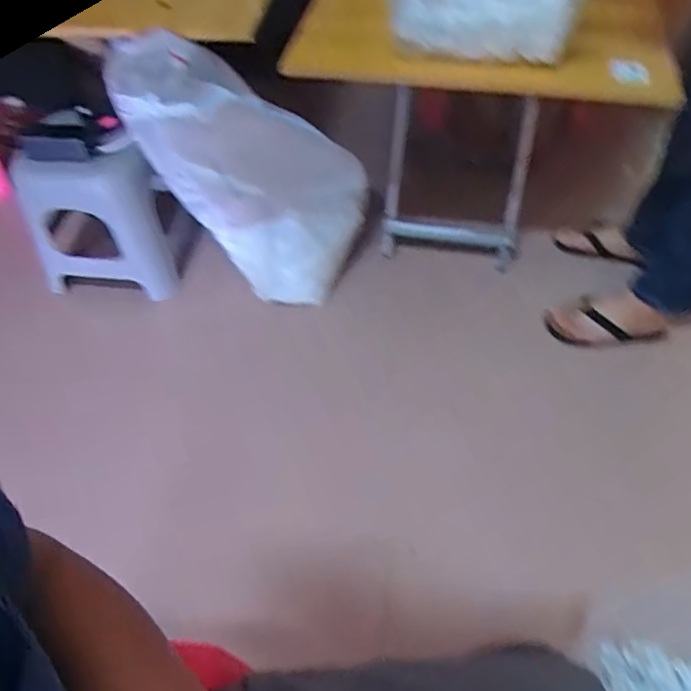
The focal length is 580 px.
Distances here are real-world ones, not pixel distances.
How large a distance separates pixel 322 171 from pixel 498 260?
0.460 meters

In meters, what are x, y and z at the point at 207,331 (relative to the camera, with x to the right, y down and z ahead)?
(-0.336, -0.034, 1.423)

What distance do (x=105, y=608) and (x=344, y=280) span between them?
102.2 centimetres

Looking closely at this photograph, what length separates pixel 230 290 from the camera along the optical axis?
132.6 cm

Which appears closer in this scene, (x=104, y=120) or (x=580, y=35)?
(x=580, y=35)

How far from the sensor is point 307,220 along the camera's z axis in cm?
120.5

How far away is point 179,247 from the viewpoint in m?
1.237

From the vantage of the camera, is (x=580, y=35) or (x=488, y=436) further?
(x=488, y=436)

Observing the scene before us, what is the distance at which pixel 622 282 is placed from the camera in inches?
48.96

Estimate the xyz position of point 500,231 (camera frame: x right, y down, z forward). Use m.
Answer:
(0.355, -0.261, 1.342)

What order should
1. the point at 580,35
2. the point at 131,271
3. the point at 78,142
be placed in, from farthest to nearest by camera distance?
the point at 131,271 → the point at 78,142 → the point at 580,35

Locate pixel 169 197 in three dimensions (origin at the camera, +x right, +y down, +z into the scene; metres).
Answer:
(-0.345, -0.290, 1.145)

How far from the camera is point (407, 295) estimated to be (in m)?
1.346

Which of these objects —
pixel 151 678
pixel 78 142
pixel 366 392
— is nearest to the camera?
pixel 151 678

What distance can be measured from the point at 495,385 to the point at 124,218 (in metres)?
0.809

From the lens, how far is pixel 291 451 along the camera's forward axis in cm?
144.7

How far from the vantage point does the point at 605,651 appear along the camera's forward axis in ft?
2.766

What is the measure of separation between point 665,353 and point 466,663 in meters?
0.932

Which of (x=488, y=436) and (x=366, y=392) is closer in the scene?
(x=488, y=436)

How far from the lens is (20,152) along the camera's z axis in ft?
3.509

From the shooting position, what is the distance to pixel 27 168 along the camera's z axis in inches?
41.87

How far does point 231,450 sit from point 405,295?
0.630 m

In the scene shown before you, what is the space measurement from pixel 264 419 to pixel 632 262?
3.163 feet
